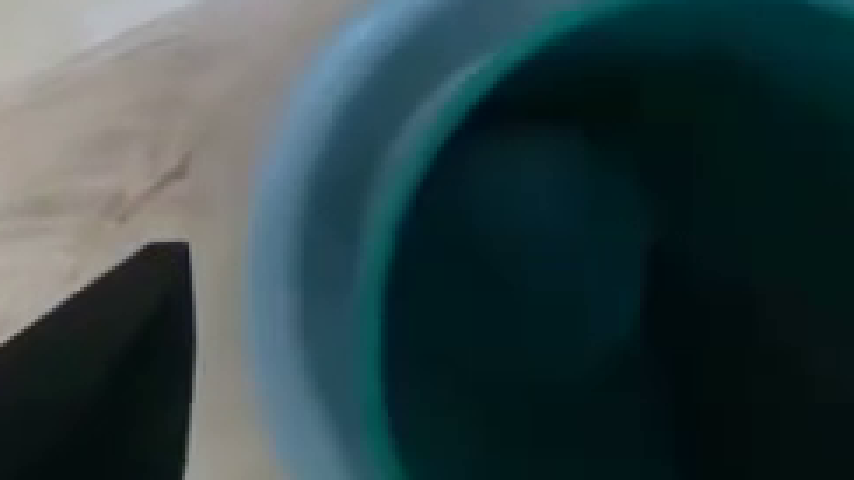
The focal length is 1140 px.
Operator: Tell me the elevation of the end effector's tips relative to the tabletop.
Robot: The drop is 11.6 centimeters.
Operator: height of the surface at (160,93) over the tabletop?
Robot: It's 0.0 centimeters up.
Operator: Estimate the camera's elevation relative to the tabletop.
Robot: The camera is at 22.6 centimeters.
